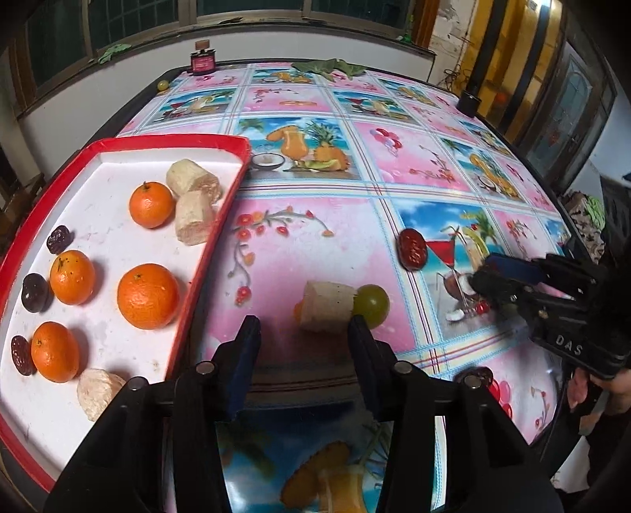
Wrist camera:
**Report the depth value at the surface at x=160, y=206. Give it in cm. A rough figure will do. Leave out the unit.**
14

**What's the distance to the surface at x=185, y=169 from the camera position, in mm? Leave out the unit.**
155

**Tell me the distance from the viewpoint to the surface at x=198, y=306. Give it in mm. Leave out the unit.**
134

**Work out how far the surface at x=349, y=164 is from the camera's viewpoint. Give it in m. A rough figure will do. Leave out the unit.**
0.22

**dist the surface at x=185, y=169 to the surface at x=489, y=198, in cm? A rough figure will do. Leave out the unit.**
33

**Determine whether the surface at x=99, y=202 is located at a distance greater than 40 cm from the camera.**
No

